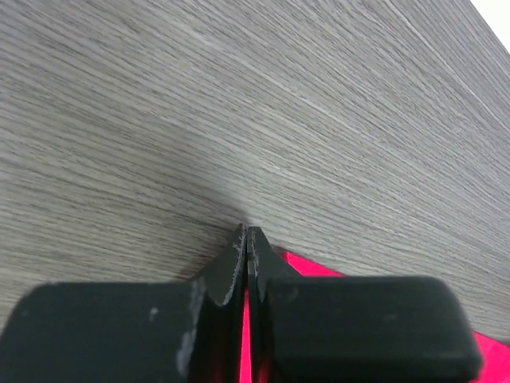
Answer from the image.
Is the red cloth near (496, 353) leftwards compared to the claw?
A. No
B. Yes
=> A. No
